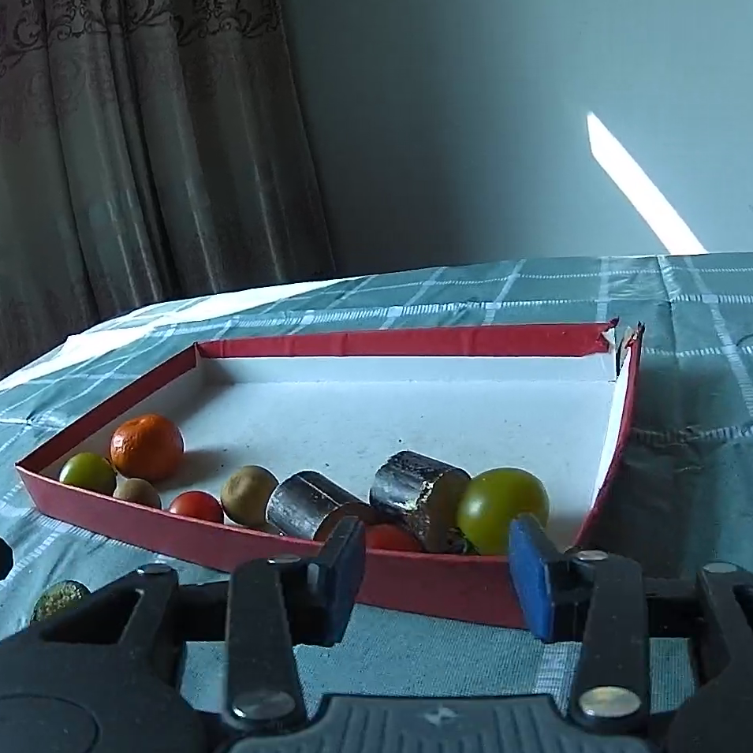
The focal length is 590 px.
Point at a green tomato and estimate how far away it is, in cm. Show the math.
Pixel: (498, 496)
Endpoints: (464, 533), (538, 480)
Span in the image = sqrt((538 - 464)^2 + (533 - 480)^2) = 91 px
True span: about 3.3 cm
Distance = focal length * true span / span in the image = 590 * 3.3 / 91 = 21.4 cm
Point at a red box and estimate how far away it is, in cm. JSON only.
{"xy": [542, 400], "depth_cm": 32.4}
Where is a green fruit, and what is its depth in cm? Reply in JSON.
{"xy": [87, 471], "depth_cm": 27.8}
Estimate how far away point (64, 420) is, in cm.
42.6
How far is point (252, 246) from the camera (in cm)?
128.2
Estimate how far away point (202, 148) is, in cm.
112.0
